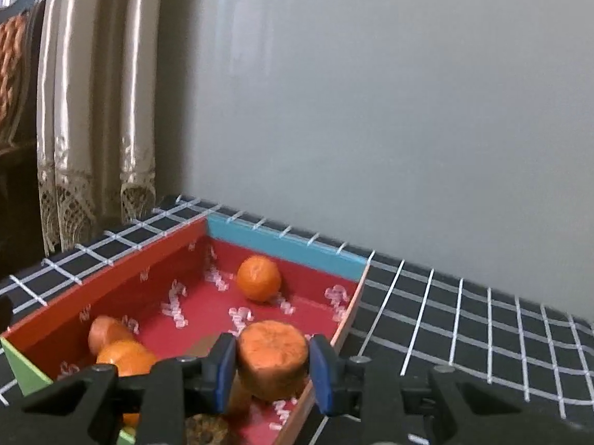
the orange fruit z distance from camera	4.8 in
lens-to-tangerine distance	13.3 in
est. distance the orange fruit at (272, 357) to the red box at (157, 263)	8.8 in
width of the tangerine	1.6 in
